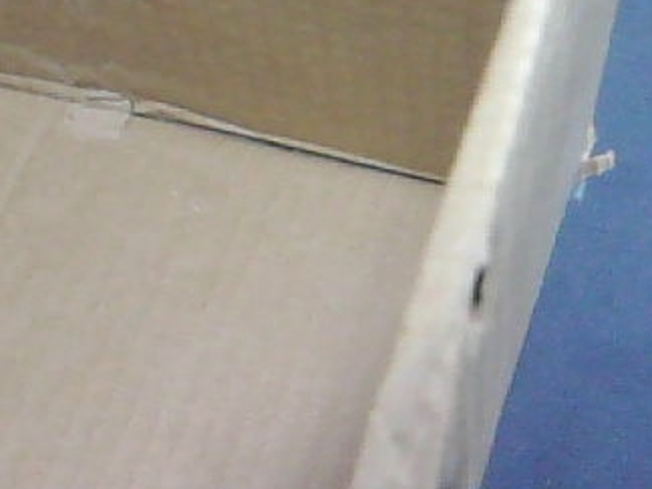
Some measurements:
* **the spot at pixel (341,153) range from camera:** 0.339 m.
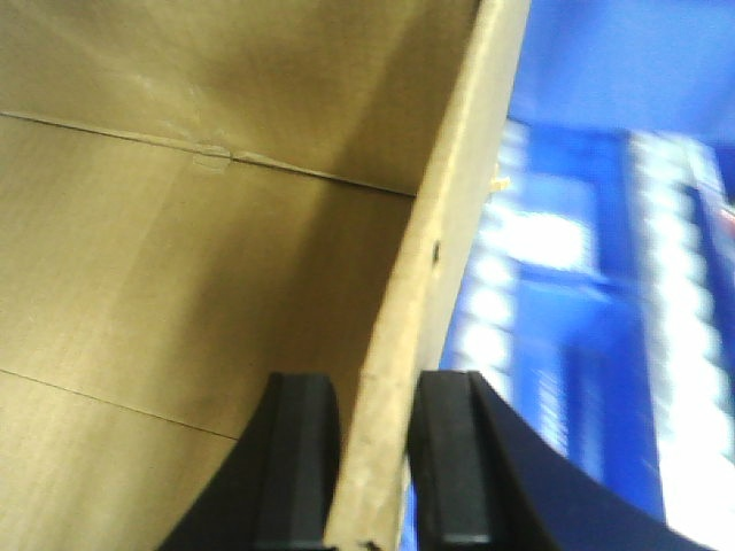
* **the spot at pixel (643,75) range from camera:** 0.441 m.
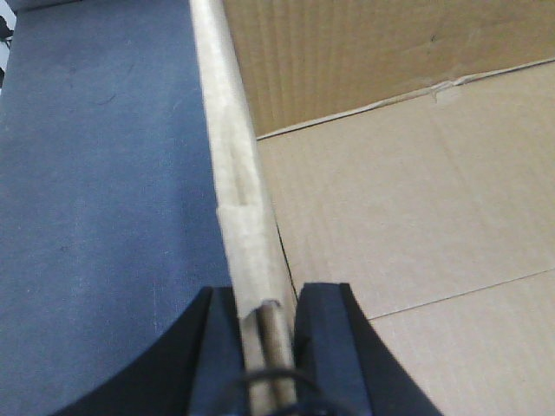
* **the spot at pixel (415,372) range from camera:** 0.265 m.
